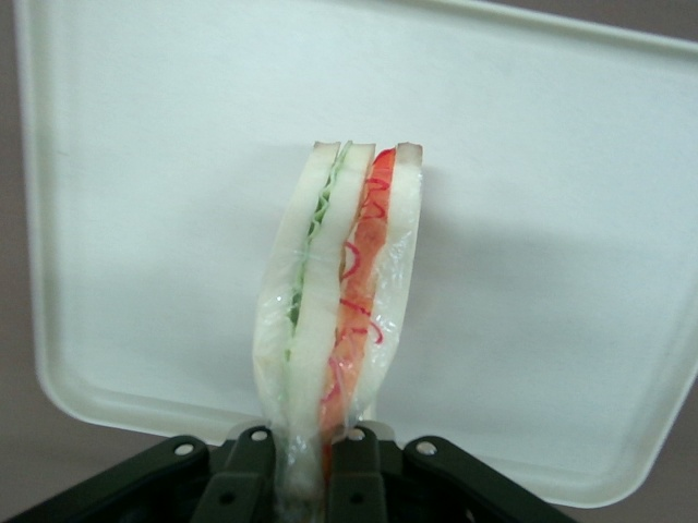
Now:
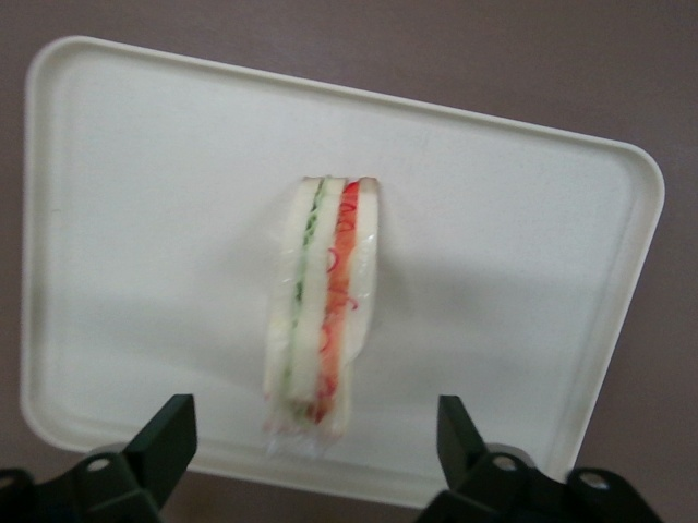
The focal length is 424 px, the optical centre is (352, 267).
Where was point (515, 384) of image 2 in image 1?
[596, 356]
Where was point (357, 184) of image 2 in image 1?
moved
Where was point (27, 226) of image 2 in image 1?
[31, 172]
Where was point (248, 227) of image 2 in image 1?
[289, 172]
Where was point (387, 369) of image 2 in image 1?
[449, 339]
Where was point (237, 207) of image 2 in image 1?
[276, 148]
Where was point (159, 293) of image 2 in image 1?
[186, 251]
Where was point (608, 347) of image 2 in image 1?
out of view
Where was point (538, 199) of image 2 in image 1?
[644, 136]
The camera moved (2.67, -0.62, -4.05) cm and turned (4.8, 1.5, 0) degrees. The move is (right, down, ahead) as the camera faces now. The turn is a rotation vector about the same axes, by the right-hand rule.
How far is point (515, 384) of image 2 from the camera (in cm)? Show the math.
Same point in image 1: (596, 356)
Lens distortion: small
Corrected for the turn = (596, 356) rotated by (-4.8, -1.5, 0) degrees = (586, 392)
Shift in x = 586 - 515 = 71 px
Pixels from centre = 586 - 352 = 234 px
Depth = (focal length * move right - pixels from centre * move ahead) / shift = (424 * 2.67 - 234 * (-4.05)) / 71 = (1132.08 - (-947.7)) / 71 = 2079.78 / 71 = 29.3 cm
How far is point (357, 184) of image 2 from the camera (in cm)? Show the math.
Same point in image 1: it moved, so can't triangulate
Depth ≈ 24.4 cm
